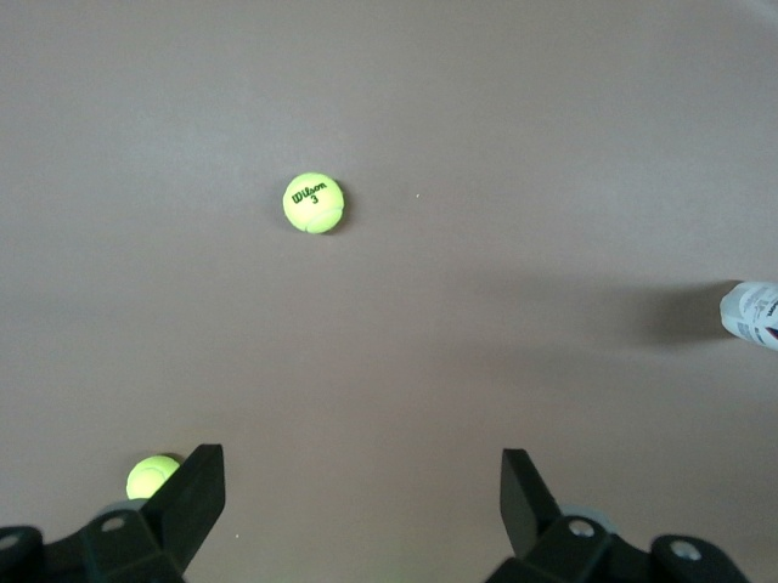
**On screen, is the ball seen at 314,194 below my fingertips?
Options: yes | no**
no

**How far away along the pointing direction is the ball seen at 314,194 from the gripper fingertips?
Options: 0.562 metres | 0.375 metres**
0.375 metres

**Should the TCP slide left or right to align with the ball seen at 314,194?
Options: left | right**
left

